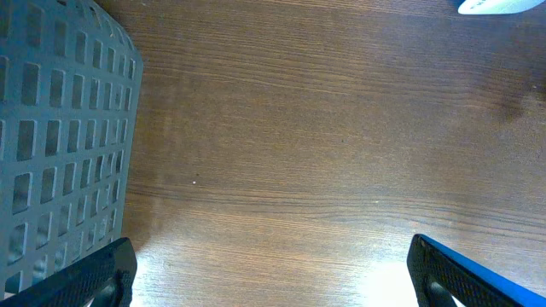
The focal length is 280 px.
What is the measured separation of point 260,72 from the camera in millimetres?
357

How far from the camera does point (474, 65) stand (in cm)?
35.0

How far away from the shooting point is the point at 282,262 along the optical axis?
382mm

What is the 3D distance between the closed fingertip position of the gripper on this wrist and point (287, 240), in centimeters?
29.7

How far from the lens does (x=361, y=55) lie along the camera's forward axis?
35.2 cm

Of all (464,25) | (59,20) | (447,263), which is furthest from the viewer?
(464,25)

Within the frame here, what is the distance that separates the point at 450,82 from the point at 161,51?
37.4cm

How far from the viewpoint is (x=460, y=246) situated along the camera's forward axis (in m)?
0.374

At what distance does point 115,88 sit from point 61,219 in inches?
5.50

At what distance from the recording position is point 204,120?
36.5 cm

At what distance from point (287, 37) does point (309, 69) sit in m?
0.048

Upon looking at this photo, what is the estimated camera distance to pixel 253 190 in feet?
1.223

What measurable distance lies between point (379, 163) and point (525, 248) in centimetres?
23.4

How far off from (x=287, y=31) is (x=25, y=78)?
0.890 ft

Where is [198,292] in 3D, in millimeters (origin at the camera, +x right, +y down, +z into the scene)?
(-108, 195, 390)

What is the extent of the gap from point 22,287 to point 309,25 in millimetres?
381

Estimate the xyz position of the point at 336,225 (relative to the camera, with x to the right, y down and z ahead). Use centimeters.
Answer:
(8.4, 9.7, 37.5)

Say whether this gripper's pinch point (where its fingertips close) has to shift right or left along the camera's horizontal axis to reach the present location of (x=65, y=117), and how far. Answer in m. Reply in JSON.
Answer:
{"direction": "left", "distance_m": 0.167}

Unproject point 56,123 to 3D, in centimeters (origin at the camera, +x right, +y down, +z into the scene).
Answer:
(-16.8, -2.4, 21.1)

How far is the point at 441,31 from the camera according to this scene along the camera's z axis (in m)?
0.347

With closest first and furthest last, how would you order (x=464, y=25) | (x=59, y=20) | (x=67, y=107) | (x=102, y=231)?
(x=59, y=20)
(x=67, y=107)
(x=102, y=231)
(x=464, y=25)

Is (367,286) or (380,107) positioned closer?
(380,107)

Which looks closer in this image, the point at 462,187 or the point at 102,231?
the point at 102,231

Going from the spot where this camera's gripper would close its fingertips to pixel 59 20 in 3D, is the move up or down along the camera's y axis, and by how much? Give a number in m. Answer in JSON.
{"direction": "up", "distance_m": 0.128}

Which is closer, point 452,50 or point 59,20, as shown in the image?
point 59,20

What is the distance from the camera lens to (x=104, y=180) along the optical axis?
0.307 m

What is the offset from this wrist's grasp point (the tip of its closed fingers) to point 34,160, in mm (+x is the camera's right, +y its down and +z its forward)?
(-170, -29, 100)
